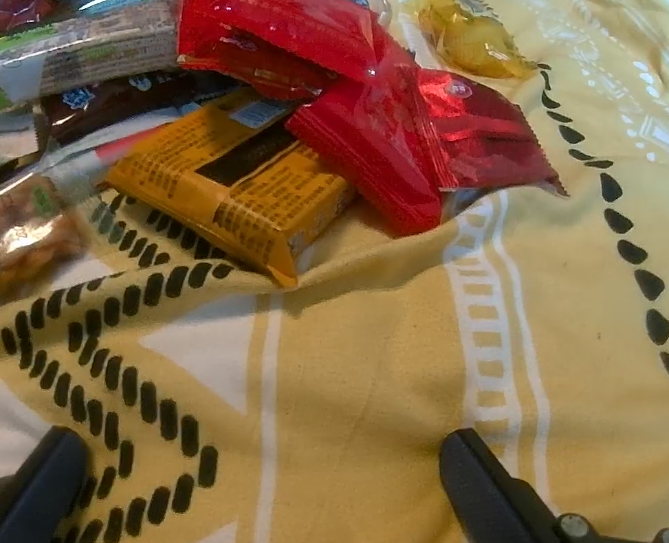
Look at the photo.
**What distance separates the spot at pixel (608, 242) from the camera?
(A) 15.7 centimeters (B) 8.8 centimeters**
(A) 15.7 centimeters

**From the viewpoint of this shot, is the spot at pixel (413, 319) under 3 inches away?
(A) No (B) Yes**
(A) No

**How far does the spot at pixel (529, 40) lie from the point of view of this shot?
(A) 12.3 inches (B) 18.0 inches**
(A) 12.3 inches

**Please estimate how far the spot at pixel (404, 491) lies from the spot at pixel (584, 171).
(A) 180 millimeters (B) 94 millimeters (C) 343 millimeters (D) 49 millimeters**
(A) 180 millimeters

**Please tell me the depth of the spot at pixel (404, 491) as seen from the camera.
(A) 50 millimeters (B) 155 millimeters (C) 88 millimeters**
(C) 88 millimeters

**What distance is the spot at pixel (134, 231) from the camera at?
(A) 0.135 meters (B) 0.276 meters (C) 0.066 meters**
(A) 0.135 meters

